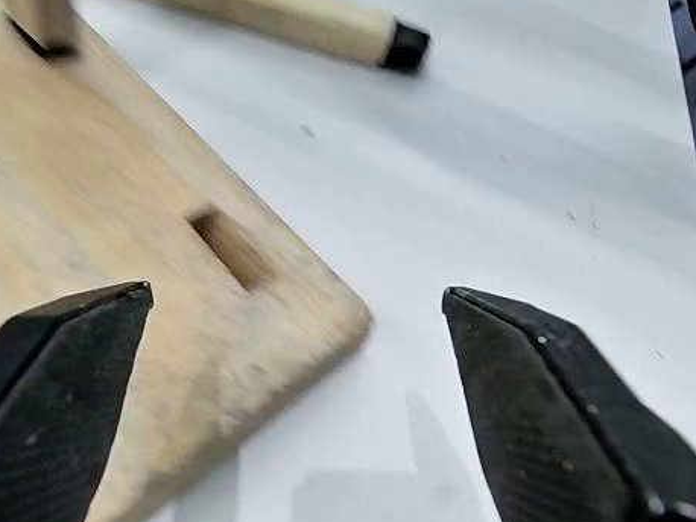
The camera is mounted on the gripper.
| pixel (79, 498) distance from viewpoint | 0.067 metres |
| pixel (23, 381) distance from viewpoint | 0.059 metres |
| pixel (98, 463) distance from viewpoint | 0.074 metres |
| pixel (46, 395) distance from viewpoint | 0.061 metres |
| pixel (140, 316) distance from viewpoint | 0.099 metres |
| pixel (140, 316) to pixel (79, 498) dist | 0.040 metres |
